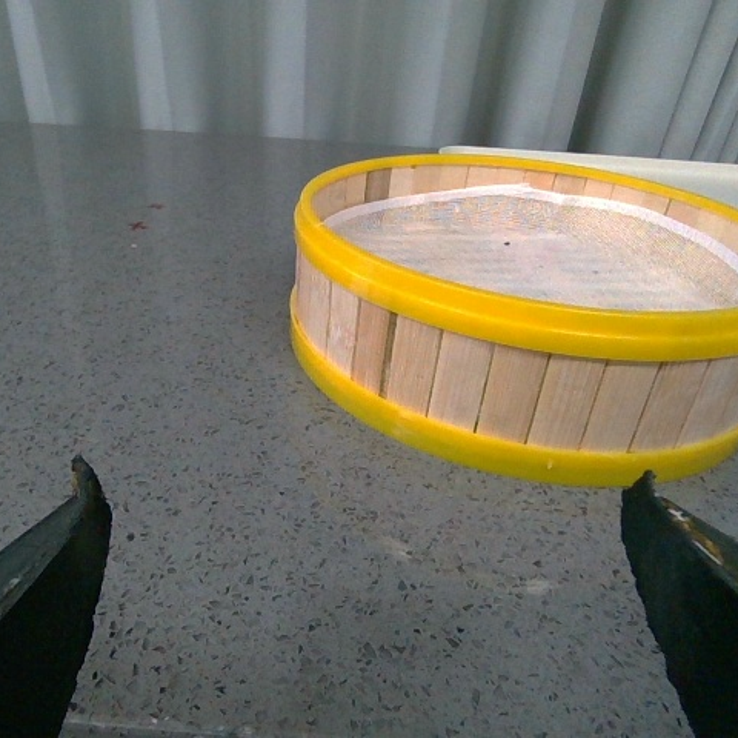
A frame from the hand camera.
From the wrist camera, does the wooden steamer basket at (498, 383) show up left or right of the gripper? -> Right
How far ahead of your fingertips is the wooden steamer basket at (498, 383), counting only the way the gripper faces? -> 10.0 cm
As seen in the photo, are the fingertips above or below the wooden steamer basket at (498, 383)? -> Below
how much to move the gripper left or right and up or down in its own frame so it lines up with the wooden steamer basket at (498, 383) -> Right: 5.6 cm, down: 3.5 cm
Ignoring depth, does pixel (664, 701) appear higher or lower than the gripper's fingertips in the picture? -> Lower
